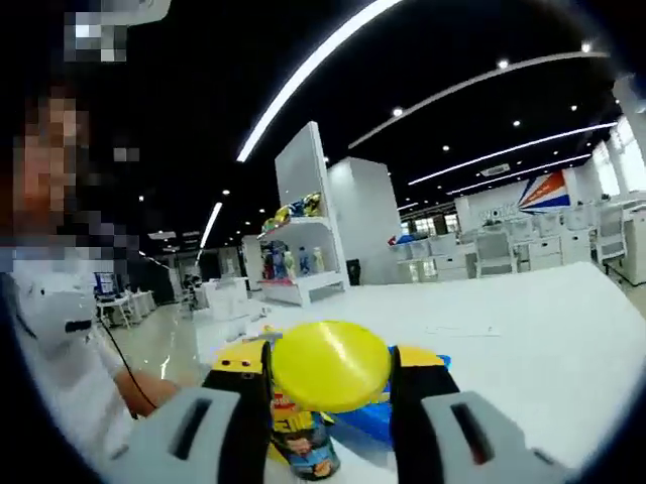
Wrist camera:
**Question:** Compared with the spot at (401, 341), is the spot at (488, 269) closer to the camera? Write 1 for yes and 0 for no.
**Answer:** 0

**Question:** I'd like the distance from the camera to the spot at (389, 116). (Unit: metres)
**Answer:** 2.61 m

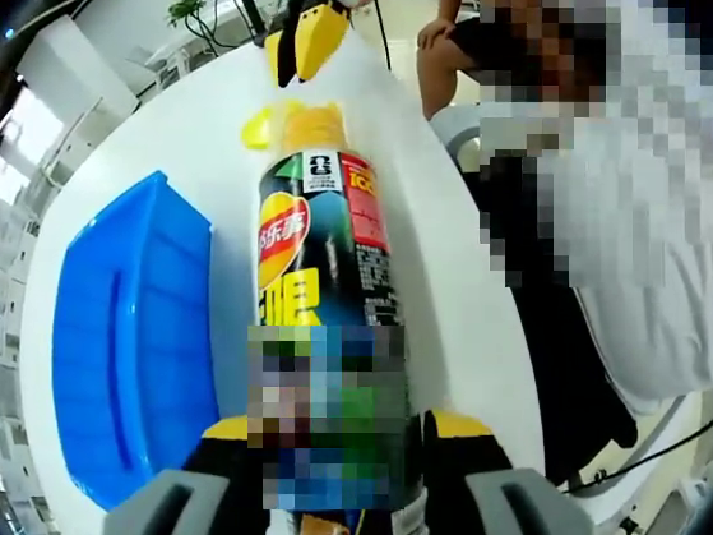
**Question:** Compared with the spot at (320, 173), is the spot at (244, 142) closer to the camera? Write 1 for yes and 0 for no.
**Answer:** 0

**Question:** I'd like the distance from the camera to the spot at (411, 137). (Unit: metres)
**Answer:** 0.20 m

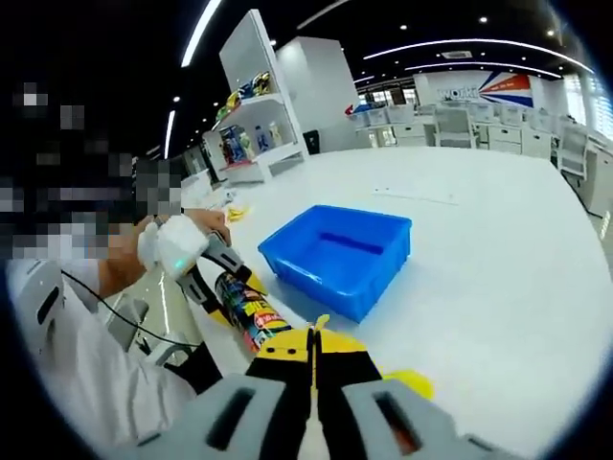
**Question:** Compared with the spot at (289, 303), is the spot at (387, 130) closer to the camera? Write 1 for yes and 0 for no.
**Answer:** 0

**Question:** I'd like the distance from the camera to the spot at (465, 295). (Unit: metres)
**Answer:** 0.22 m

